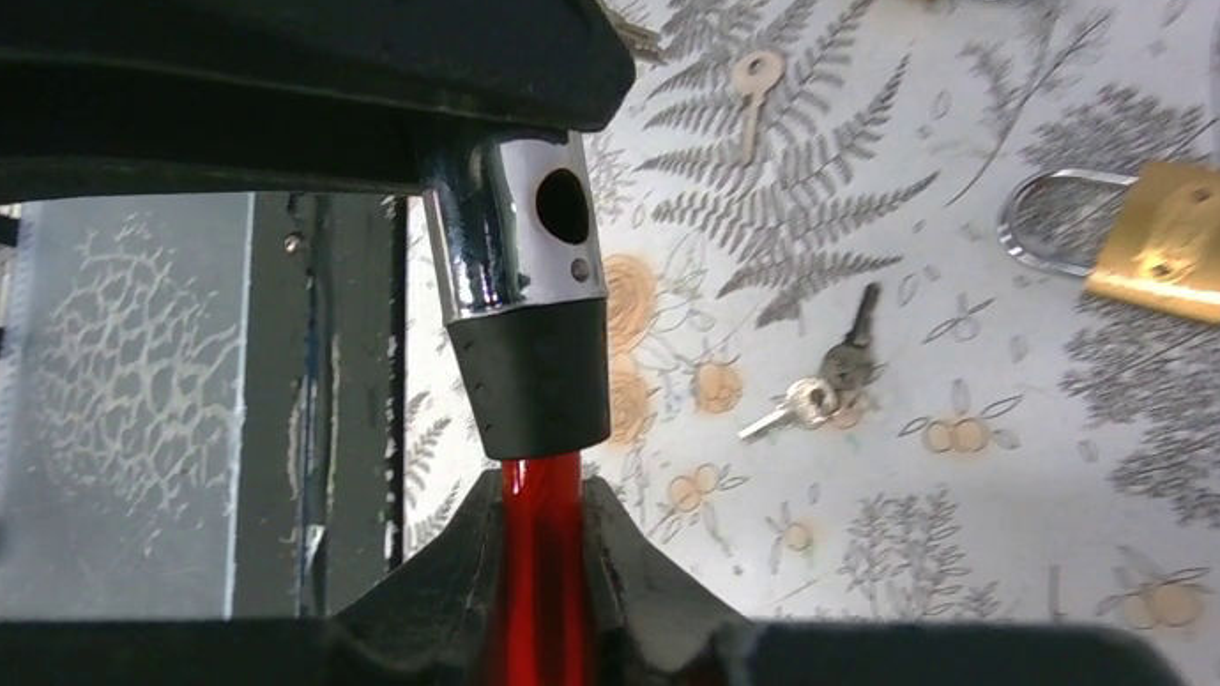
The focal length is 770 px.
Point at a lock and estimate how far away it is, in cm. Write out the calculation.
Location: (1197, 225)
Edges: (1131, 304), (1154, 164)
Span in the image = sqrt((1154 - 1131)^2 + (304 - 164)^2) = 142 px
Actual span: about 3.7 cm
Distance = focal length * actual span / span in the image = 770 * 3.7 / 142 = 20.1 cm
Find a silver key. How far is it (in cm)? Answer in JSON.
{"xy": [807, 407], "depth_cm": 24.7}
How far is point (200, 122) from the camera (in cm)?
10.0
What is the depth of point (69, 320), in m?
0.60
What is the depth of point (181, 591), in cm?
43.9
